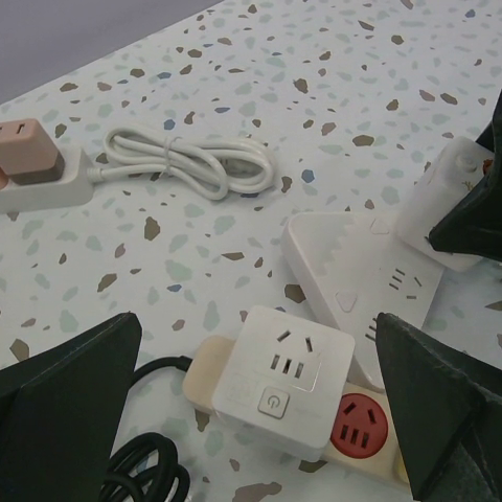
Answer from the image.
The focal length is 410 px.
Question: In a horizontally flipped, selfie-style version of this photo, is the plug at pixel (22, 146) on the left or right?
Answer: right

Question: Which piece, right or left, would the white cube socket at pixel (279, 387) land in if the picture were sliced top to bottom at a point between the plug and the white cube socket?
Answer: right

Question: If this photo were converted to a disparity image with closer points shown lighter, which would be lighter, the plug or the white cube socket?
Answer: the white cube socket

